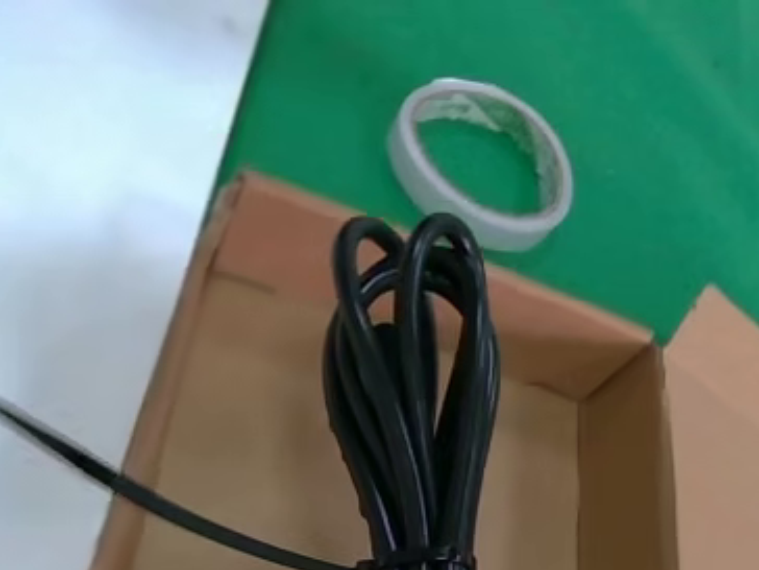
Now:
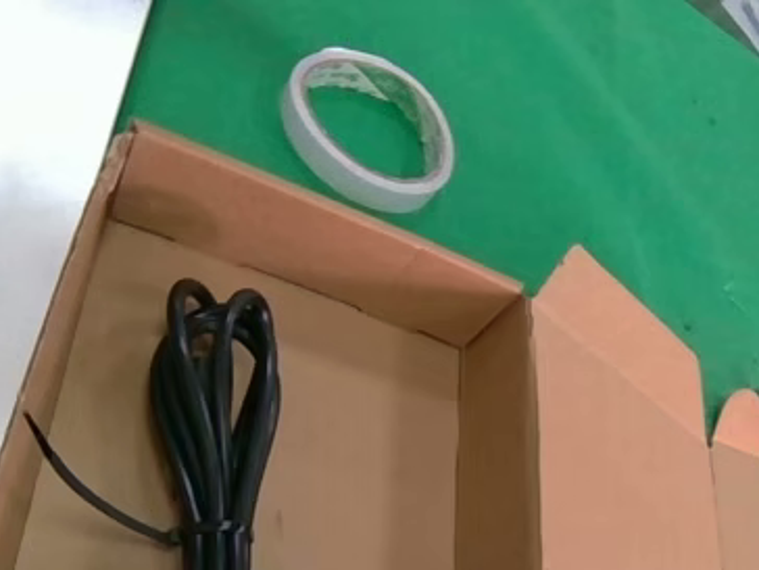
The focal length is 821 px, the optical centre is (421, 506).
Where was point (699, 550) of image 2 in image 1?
out of view
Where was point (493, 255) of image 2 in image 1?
[614, 294]
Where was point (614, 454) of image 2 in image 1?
[755, 516]
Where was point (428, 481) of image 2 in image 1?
[548, 547]
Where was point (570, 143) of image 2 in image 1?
[694, 167]
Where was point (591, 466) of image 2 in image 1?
[732, 533]
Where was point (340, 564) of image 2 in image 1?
out of view
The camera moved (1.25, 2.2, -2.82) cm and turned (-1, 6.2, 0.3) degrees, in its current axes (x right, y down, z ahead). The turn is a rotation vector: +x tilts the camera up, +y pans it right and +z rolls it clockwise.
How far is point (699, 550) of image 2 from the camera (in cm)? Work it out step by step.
In image 1: out of view, so can't triangulate
Depth ≈ 42.9 cm
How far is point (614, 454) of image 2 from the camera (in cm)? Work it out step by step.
In image 1: (755, 516)
Lens distortion: small
Without the rotation = (755, 516) rotated by (1, -6.2, -0.3) degrees = (655, 500)
Disparity in y = 500 - 454 = 46 px
Pixels from centre = 500 - 506 = -6 px
Depth = (focal length * move down - pixels from centre * move ahead) / disparity = (821 * 2.2 - (-6) * (-2.82)) / 46 = (1806.2 - 16.92) / 46 = 1789.28 / 46 = 38.9 cm
